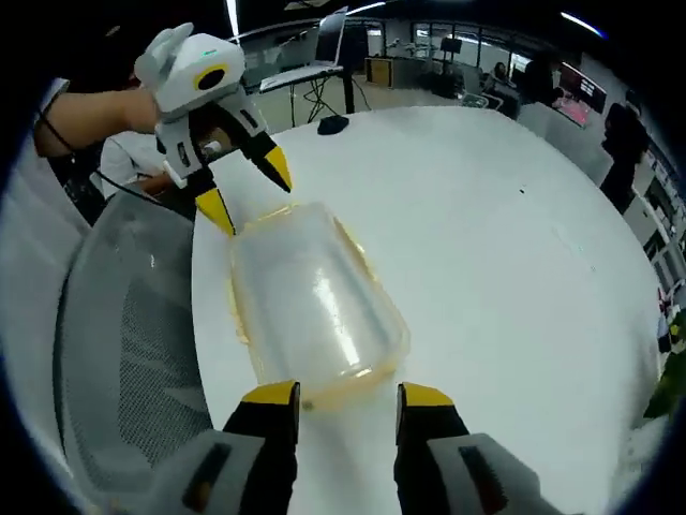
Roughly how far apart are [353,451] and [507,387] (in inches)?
6.48

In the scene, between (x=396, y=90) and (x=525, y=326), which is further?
(x=396, y=90)

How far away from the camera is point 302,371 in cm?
20.0

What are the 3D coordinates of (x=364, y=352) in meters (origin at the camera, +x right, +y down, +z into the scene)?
(0.019, 0.075, 0.205)

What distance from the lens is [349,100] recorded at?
2.371ft

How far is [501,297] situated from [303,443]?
10.31 inches

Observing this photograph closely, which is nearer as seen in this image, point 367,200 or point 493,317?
point 493,317

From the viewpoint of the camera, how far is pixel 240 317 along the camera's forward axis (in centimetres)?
23.7

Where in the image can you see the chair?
(119, 333)

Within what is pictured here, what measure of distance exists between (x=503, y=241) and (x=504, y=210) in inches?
2.97

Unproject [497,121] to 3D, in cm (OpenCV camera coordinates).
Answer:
(56.0, -55.6, 54.4)

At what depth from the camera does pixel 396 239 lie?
0.276 metres

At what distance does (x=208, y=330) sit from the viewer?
0.232 m

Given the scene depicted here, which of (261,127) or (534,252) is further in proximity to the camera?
(534,252)

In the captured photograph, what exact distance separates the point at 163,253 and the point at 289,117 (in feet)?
8.580

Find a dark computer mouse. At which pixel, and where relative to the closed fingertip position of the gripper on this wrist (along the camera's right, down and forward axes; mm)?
(332, 126), offset (-41, -413, 337)

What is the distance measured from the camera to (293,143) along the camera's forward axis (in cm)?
46.6

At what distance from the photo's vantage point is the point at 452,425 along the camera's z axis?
6.5 cm

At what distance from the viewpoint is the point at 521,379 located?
0.165 meters
